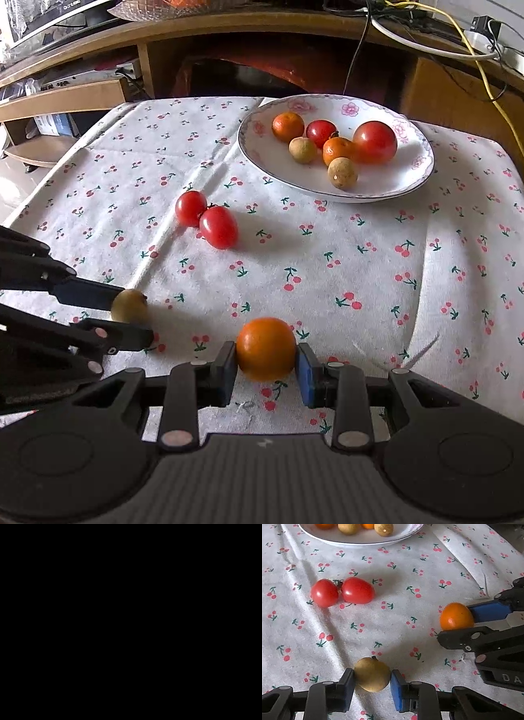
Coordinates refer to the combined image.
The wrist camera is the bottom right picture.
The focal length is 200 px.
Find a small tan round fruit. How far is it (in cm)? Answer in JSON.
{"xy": [371, 674], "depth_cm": 13.8}
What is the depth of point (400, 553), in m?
0.244
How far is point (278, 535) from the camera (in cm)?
25.9
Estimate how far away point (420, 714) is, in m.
0.073
